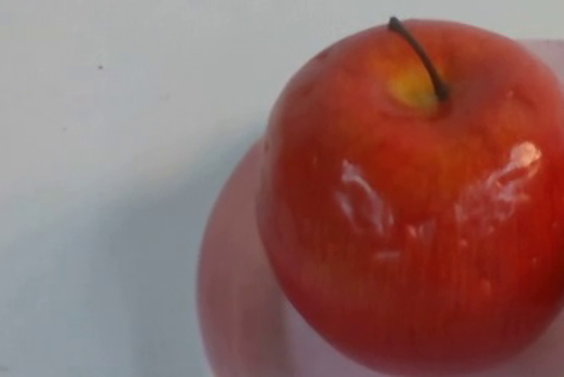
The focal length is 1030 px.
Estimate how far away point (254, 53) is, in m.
0.346
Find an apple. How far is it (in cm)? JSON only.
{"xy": [430, 183], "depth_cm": 20.7}
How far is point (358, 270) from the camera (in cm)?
21.2
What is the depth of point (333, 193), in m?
0.211
